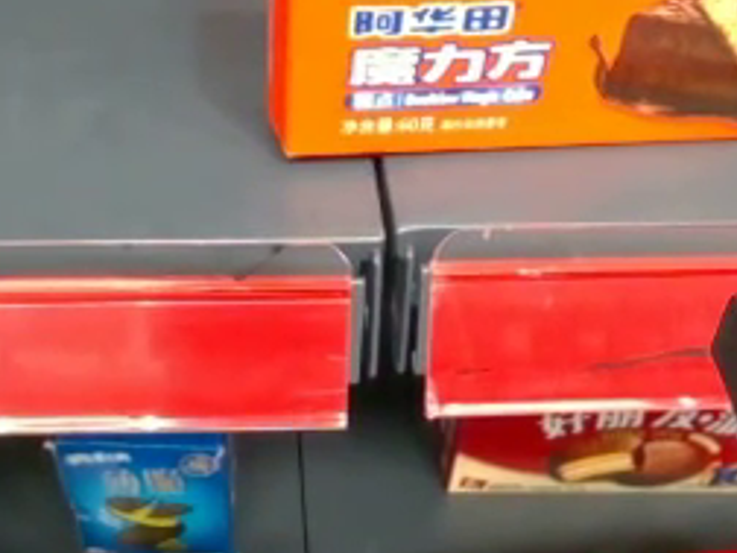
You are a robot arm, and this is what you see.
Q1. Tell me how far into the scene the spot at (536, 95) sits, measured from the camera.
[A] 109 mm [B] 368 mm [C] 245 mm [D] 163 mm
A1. [C] 245 mm

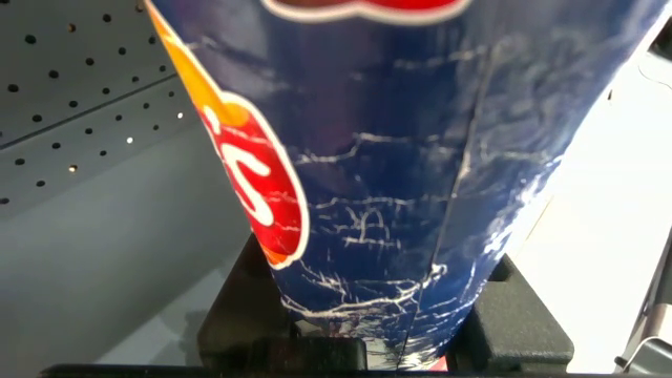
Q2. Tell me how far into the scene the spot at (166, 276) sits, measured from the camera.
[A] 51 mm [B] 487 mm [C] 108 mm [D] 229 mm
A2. [D] 229 mm

